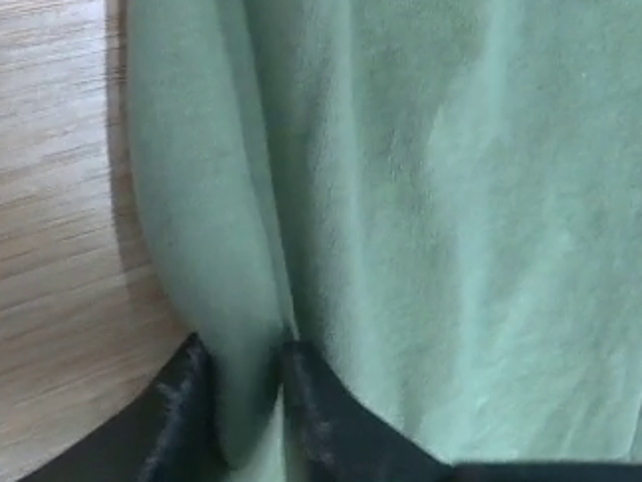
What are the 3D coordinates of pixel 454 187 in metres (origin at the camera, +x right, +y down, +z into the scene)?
(0.027, -0.011, 0.161)

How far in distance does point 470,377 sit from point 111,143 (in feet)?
0.32

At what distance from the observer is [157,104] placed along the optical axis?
0.13 metres

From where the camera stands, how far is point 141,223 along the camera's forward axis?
13.4cm

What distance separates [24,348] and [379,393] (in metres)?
0.07

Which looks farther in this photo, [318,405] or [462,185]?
[462,185]

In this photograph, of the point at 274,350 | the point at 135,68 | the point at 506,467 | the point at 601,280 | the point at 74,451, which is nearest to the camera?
the point at 506,467

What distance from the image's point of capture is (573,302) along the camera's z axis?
19.5 centimetres

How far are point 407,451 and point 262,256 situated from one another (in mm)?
59

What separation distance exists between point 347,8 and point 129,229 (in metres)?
0.05

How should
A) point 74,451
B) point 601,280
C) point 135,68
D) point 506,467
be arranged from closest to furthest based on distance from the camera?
point 506,467, point 74,451, point 135,68, point 601,280

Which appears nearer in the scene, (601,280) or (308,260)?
(308,260)

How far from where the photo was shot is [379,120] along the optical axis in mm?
149

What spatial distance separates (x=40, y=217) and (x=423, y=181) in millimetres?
73

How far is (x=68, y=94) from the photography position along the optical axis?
123 millimetres

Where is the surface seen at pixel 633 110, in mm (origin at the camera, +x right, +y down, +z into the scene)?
(73, -31, 189)

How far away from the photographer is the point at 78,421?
0.14 meters

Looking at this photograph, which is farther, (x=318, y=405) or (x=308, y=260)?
(x=308, y=260)

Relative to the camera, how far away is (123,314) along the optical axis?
13.9cm

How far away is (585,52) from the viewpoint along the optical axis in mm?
179

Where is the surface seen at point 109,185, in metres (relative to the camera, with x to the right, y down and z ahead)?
(-0.036, -0.009, 0.131)

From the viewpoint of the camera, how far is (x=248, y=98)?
0.14 meters
